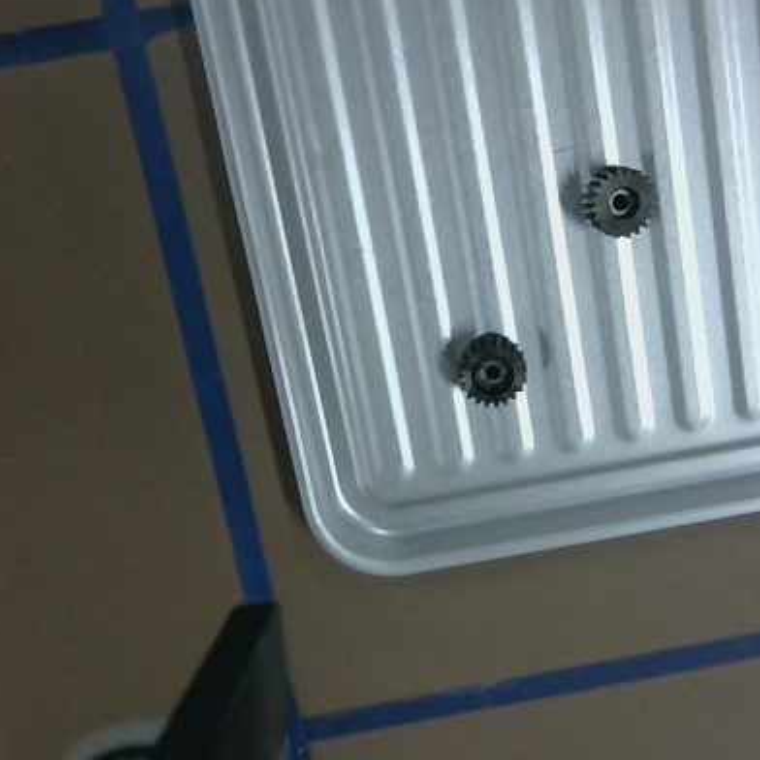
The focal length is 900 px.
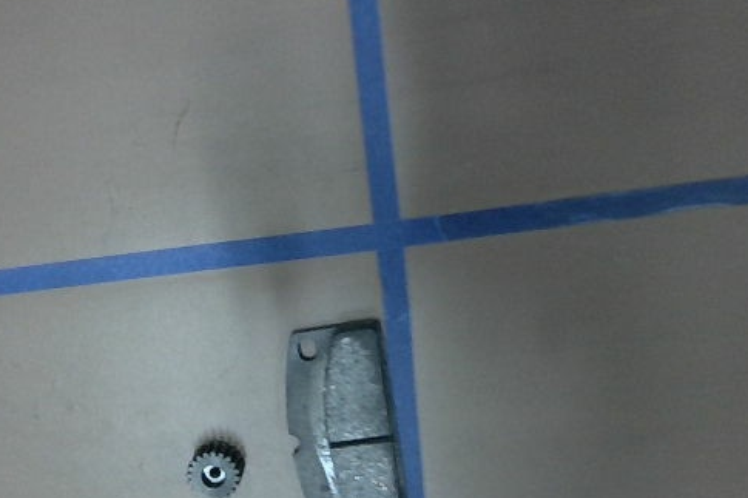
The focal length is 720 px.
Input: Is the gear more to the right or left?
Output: Left
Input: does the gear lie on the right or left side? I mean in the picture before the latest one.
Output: Right
